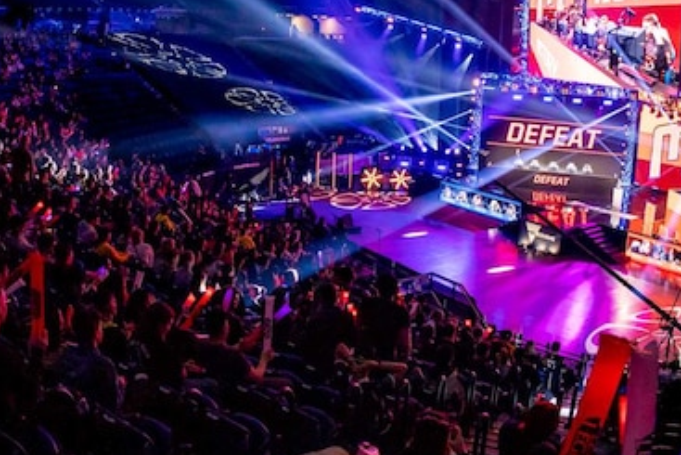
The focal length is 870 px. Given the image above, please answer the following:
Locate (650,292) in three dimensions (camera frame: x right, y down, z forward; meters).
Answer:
(6.36, 1.32, 17.85)

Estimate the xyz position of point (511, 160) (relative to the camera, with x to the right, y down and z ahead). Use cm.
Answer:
(449, -177, 2266)

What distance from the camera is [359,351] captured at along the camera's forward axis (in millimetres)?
7336

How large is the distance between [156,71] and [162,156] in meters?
5.15

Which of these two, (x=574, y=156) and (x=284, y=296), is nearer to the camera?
(x=284, y=296)

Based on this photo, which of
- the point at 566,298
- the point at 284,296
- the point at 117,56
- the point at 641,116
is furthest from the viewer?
the point at 117,56

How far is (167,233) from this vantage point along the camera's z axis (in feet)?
39.9

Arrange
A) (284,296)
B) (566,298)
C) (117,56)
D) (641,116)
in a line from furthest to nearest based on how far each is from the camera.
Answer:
(117,56), (641,116), (566,298), (284,296)

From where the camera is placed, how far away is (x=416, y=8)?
87.5 ft

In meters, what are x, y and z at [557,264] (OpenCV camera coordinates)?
(4.83, 0.81, 19.33)

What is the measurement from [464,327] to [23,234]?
5.57m

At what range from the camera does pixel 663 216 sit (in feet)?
66.3

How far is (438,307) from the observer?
43.2 ft

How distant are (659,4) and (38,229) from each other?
50.0 feet

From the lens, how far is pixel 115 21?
1167 inches

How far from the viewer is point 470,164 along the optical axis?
24198 mm

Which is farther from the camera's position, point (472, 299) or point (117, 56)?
point (117, 56)

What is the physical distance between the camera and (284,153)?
2494 centimetres

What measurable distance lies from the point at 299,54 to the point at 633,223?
15.2m

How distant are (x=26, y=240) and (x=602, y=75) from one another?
15983mm

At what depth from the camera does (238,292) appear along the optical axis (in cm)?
1075

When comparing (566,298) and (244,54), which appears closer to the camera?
(566,298)

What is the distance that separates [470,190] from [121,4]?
17466 millimetres
